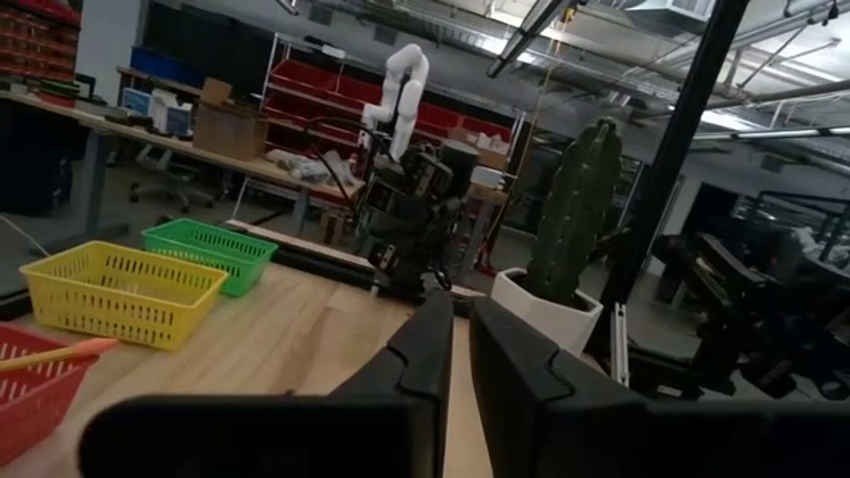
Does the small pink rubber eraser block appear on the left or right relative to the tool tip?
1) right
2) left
2) left
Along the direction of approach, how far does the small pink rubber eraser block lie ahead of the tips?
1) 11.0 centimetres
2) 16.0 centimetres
2) 16.0 centimetres
